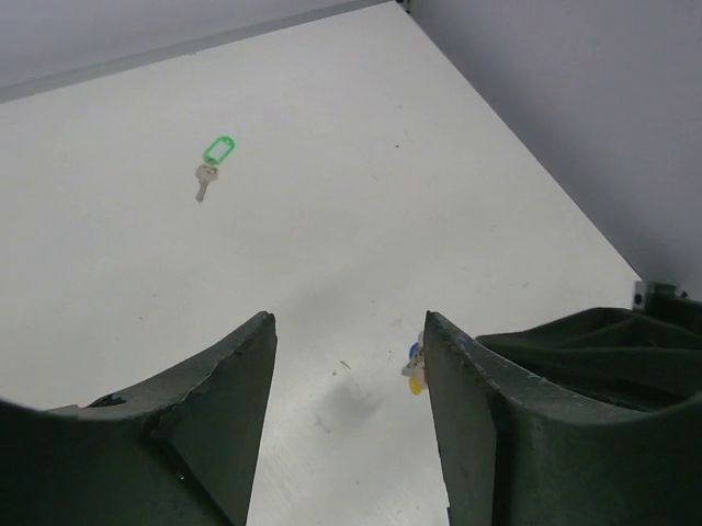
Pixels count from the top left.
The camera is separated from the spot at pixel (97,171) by 49 centimeters.
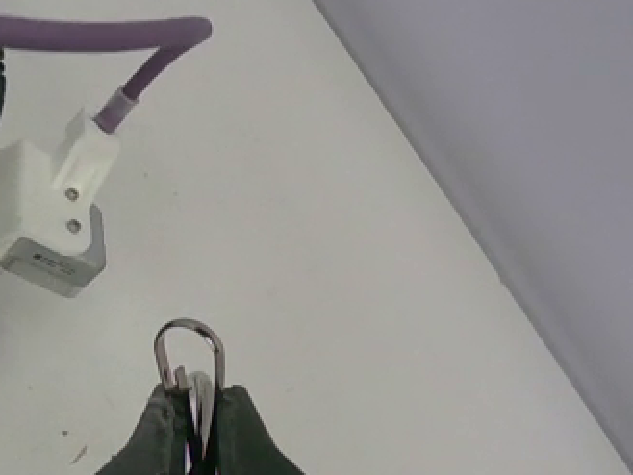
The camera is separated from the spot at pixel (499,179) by 77 centimeters.
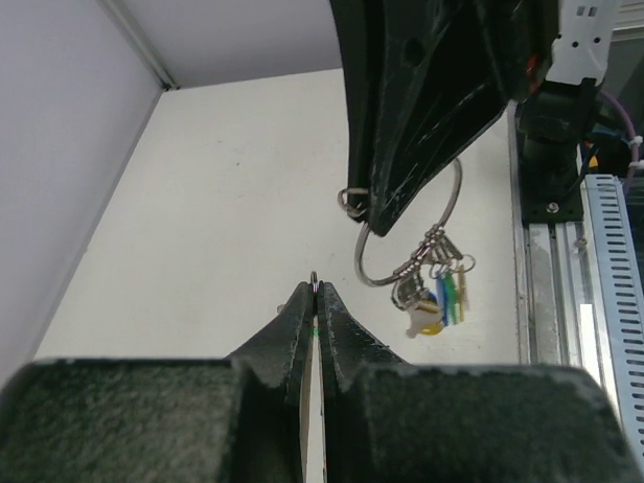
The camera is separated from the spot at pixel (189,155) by 77 centimeters.
